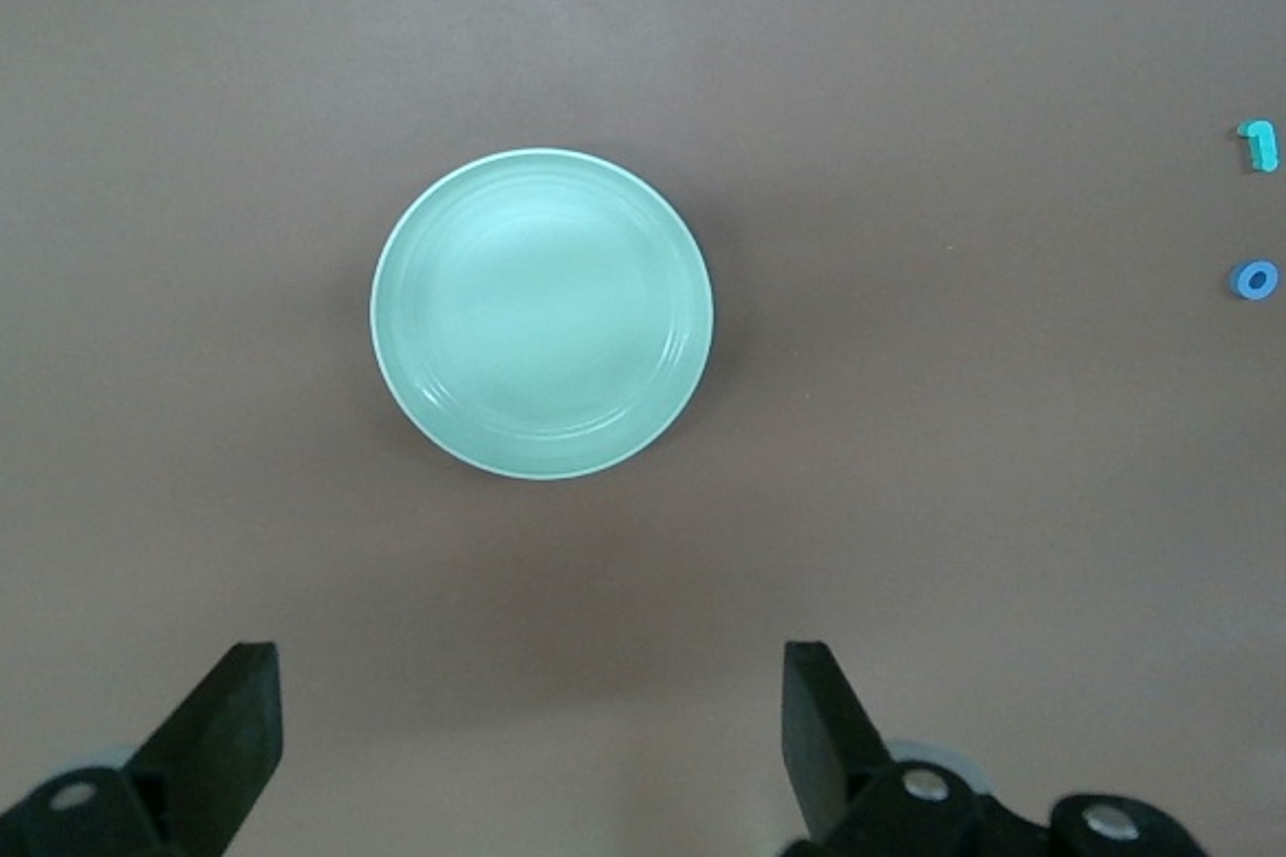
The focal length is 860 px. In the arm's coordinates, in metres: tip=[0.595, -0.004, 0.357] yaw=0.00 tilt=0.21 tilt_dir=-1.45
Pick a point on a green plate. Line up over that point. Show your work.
Green plate: at (540, 296)
Going straight down, the gripper lands at: (554, 266)
Error right in the image ≈ -0.009 m
Error up in the image ≈ -0.018 m
Image right, in the arm's axes = (cos(yaw), sin(yaw)) = (cos(0.00), sin(0.00)) = (1.000, 0.000)
Image up, in the arm's axes = (-sin(yaw), cos(yaw)) = (0.000, 1.000)
Move = error right * image right + error up * image up = -0.009 * (1.000, 0.000) + (-0.018) * (0.000, 1.000) = (-0.009, -0.018) m
New position = tip + move = (0.595, -0.004) + (-0.009, -0.018) = (0.586, -0.022) m
Length of the move = sqrt((-0.009)^2 + (-0.018)^2) = 0.02012 m
Lined up before the move (within 0.02 m)? 0.02012 >= 0.02, so no
